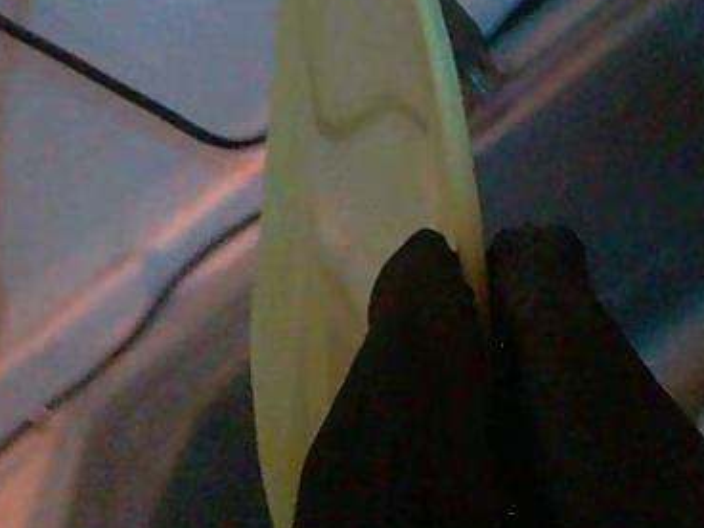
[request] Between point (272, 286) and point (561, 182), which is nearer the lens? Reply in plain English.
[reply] point (272, 286)
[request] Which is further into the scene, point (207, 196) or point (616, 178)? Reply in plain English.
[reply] That's point (207, 196).
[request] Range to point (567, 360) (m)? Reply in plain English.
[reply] It's 0.07 meters away.
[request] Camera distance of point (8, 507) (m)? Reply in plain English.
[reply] Point (8, 507) sits about 0.39 meters away.
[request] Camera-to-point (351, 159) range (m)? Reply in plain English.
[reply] Close to 0.17 meters.
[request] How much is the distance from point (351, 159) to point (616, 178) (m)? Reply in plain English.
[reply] Just about 0.25 meters.
